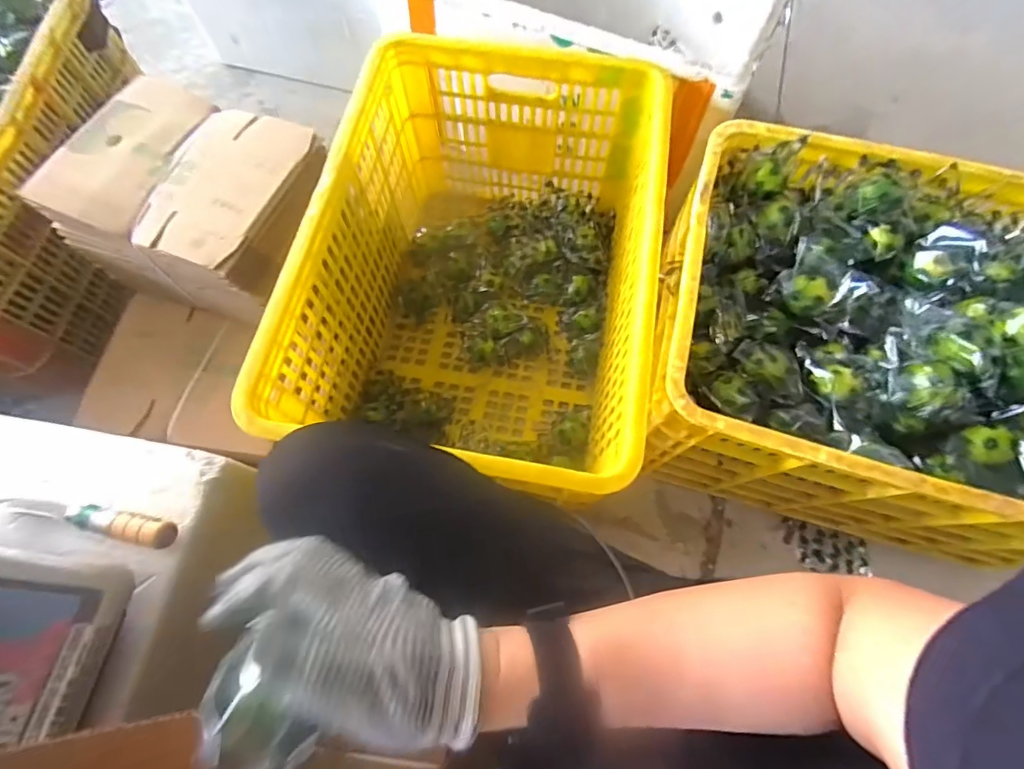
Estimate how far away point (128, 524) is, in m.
0.410
